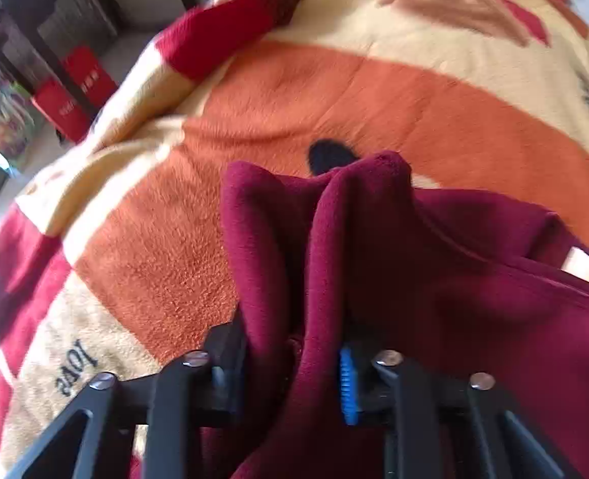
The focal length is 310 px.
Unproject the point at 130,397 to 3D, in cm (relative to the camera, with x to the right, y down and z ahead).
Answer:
(-4.1, 4.1, 6.4)

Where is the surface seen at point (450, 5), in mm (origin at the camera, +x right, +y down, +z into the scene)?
(126, -183, 173)

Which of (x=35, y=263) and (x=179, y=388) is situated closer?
(x=179, y=388)

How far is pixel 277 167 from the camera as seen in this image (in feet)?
0.60

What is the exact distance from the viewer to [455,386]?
0.219ft

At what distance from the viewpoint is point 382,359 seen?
76 millimetres

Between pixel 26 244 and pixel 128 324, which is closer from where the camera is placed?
pixel 128 324

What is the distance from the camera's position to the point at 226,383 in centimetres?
7.2

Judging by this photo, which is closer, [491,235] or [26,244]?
[491,235]

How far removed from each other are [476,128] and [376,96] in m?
0.06

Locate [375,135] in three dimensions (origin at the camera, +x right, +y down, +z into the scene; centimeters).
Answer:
(4.5, -5.7, 16.1)

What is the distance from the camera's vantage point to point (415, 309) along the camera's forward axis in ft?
0.38

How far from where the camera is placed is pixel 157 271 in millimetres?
181

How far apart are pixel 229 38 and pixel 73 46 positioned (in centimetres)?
214.1

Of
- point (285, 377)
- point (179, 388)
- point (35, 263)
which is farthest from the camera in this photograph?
point (35, 263)

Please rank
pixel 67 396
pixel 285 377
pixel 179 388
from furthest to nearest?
pixel 67 396
pixel 285 377
pixel 179 388

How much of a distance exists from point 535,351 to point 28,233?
1.253ft

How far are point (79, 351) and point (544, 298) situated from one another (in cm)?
27.7

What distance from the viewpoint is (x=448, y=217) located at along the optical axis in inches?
5.09

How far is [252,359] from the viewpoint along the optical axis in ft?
0.28

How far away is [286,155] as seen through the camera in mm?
181

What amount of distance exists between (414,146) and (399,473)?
0.15 m

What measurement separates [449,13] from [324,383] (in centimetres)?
25.4
